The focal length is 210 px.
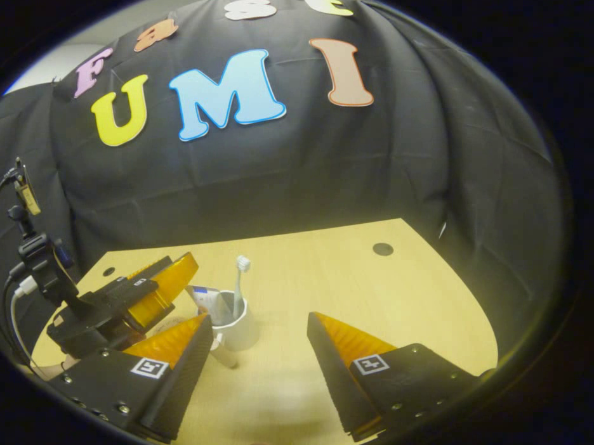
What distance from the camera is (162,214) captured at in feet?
2.127

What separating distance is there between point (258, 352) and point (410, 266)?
1.235 ft

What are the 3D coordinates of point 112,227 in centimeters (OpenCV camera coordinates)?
(-82.8, 1.4, 64.3)

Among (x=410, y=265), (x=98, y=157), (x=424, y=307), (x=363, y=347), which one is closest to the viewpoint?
(x=363, y=347)

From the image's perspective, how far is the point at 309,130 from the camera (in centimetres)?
56.5

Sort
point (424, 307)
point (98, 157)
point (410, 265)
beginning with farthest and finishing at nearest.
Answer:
point (98, 157)
point (410, 265)
point (424, 307)

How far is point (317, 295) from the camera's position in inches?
14.81

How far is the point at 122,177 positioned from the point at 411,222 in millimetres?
1139

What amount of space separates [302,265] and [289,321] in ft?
0.555

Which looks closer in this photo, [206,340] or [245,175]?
[206,340]

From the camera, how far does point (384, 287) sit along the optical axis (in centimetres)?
37.0

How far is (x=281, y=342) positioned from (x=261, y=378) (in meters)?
0.078

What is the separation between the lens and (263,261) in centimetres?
49.3

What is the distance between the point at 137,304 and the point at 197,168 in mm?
578

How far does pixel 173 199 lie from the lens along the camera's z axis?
2.066ft

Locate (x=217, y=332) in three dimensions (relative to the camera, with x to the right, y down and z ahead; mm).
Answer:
(-98, 166, 218)

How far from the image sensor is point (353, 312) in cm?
32.7

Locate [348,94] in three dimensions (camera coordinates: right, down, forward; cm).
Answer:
(18.3, -44.6, 50.3)

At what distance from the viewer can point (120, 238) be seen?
67.1 cm

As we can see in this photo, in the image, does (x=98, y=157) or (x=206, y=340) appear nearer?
(x=206, y=340)

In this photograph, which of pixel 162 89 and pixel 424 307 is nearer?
pixel 424 307

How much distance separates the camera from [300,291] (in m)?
0.390

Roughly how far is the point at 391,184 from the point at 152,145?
846 millimetres
